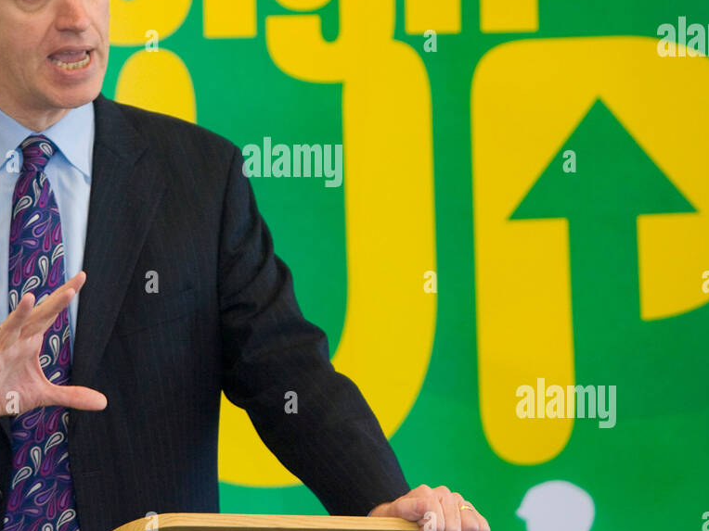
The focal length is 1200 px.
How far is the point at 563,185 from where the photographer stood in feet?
11.6

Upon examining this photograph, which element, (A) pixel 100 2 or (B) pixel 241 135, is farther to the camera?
(B) pixel 241 135

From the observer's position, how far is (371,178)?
3444 mm

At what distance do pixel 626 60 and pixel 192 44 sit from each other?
1266mm

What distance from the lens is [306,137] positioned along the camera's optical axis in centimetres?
343

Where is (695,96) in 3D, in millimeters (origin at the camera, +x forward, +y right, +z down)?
(3554, 999, -496)

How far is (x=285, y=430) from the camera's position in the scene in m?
2.17

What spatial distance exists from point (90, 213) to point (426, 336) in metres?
1.49

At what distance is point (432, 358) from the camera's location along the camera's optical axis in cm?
349

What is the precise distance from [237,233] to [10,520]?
67 centimetres

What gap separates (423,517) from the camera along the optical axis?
64.7 inches

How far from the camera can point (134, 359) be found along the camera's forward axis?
7.21ft

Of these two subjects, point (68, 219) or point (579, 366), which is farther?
point (579, 366)

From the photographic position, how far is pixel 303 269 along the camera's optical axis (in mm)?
3453

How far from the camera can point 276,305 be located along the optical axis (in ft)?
7.43

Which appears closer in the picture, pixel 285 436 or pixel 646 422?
pixel 285 436

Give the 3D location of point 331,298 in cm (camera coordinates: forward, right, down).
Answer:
(346, -7, 10)

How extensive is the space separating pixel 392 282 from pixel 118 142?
1320 mm

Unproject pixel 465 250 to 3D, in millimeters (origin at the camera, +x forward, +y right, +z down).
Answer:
(3492, 320, -44)

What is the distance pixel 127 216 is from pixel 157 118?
0.93 feet

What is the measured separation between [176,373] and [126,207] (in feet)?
1.07
